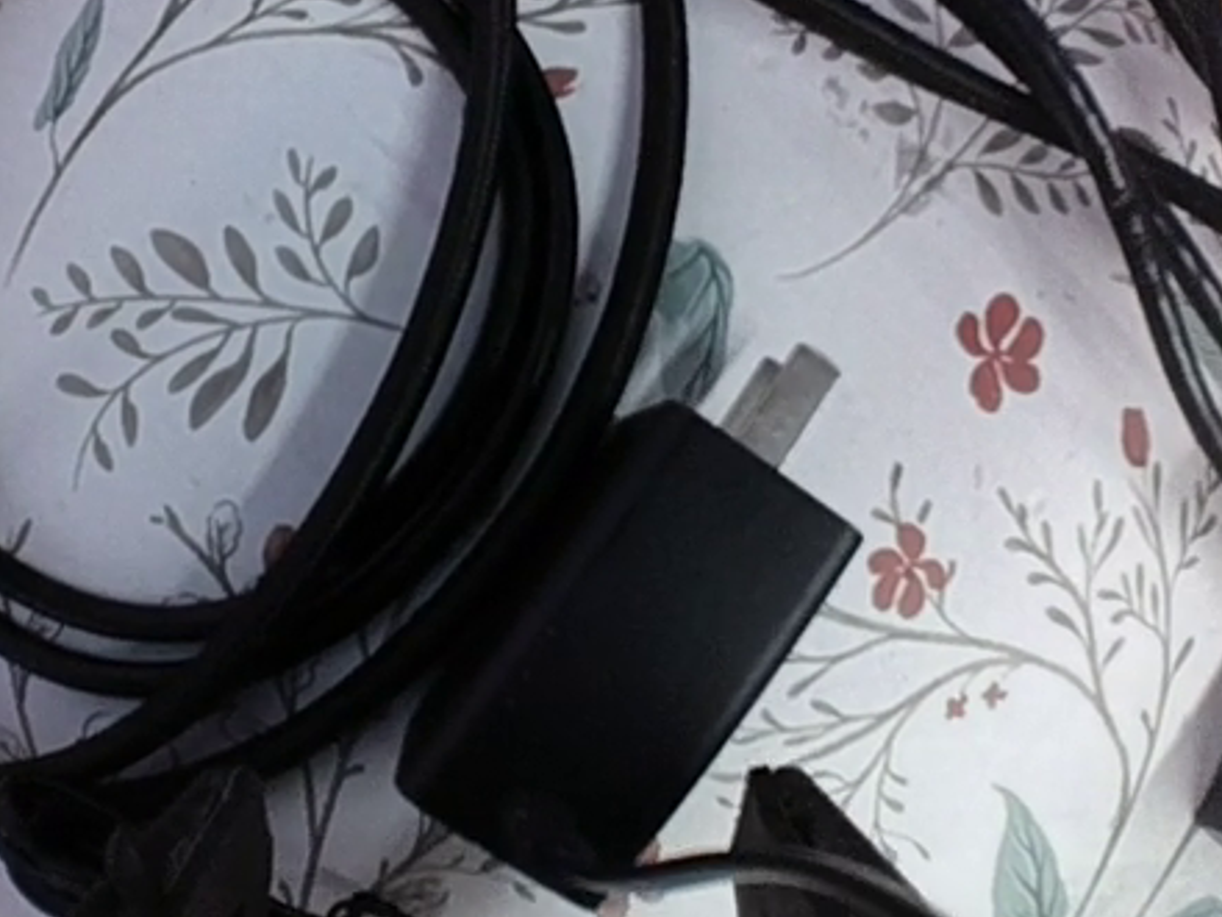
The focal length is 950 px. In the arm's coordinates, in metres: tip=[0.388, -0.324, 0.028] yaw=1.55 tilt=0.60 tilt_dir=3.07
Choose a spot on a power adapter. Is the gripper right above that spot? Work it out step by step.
Power adapter: at (559, 743)
Spot straight below the gripper: (503, 814)
Offset right in the image ≈ 0.006 m
Offset up in the image ≈ 0.010 m
Image right, in the arm's axes = (cos(yaw), sin(yaw)) = (cos(1.55), sin(1.55)) = (0.021, 1.000)
Image up, in the arm's axes = (-sin(yaw), cos(yaw)) = (-1.000, 0.021)
Move = offset right × image right + offset up × image up = 0.006 × (0.021, 1.000) + 0.010 × (-1.000, 0.021) = (-0.010, 0.006) m
Target = tip + move = (0.388, -0.324) + (-0.010, 0.006) = (0.378, -0.318) m
Distance to move = √((-0.010)² + 0.006²) = 0.012 m
Lined up (within 0.02 m)? 0.012 < 0.02, so yes
